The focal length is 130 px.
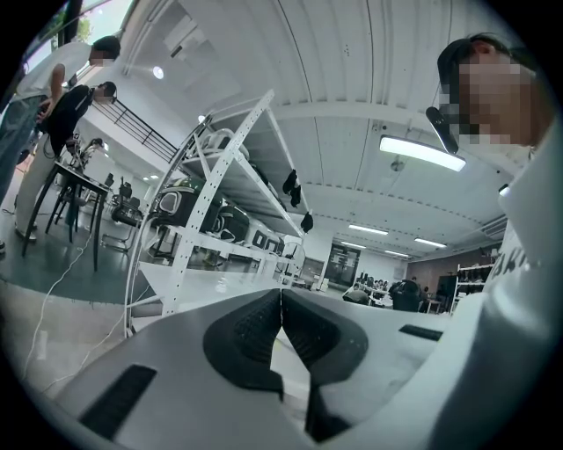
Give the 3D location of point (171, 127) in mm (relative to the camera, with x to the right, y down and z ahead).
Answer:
(-4347, -3928, 3705)

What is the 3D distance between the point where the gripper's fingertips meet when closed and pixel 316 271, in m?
5.59

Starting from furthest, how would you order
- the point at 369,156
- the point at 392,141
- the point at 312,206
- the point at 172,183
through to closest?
the point at 312,206 → the point at 369,156 → the point at 392,141 → the point at 172,183

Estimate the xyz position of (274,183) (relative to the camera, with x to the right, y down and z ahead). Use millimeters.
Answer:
(-65, -499, 1561)

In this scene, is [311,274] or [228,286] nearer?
[228,286]

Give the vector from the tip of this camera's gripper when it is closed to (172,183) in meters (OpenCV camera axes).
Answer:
(-0.607, -0.284, 0.496)

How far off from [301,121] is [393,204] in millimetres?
2709

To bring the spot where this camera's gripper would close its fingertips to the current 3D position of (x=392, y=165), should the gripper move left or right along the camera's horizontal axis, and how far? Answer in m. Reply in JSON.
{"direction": "right", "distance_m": 1.452}

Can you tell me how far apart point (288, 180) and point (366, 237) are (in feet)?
16.95

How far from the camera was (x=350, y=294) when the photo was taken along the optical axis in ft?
9.41

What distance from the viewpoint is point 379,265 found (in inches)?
181.54

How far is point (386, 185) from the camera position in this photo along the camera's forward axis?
218.3 cm

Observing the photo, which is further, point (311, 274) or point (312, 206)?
point (311, 274)

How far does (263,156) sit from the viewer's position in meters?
1.13

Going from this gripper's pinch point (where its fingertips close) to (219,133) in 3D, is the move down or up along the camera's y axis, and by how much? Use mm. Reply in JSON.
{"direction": "up", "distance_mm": 602}

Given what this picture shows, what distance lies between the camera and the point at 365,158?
1.83 meters

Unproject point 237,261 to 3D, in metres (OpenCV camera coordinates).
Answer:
(-1.510, 1.299, 4.430)

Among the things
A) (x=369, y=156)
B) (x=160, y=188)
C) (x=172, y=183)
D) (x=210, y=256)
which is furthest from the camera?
(x=210, y=256)

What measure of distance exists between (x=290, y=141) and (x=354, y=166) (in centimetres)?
122.3

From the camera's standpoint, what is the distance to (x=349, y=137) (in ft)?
5.25

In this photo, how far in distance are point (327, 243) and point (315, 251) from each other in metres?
0.62

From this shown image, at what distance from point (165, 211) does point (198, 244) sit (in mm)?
292

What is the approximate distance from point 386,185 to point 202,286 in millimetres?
3241

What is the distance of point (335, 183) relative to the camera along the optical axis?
9.198 feet

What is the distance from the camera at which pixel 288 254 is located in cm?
291.3

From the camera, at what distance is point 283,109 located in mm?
1446

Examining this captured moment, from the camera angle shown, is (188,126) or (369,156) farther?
(188,126)
